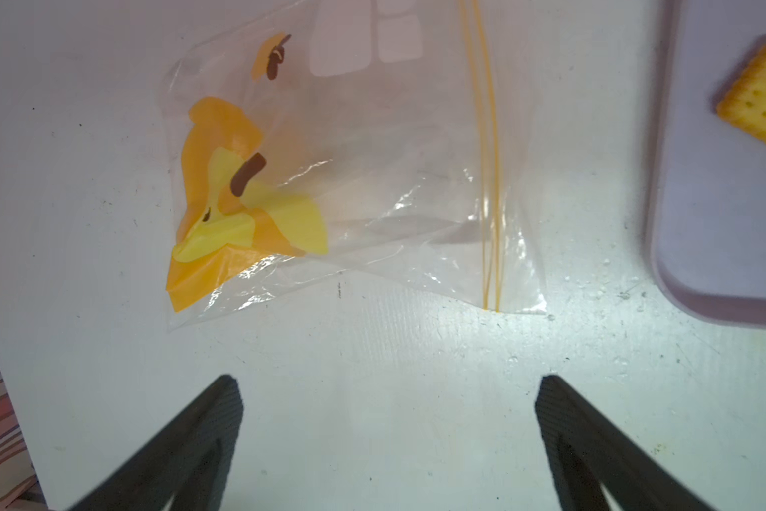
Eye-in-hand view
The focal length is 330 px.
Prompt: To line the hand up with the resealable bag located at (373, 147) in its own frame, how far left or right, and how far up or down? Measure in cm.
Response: It's 0.8 centimeters to the left and 2.9 centimeters up in the gripper's frame.

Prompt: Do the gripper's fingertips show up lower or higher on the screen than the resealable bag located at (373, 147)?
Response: The gripper's fingertips are lower in the image.

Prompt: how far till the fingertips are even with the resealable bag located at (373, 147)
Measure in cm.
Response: 12.7 centimeters from the fingertips.

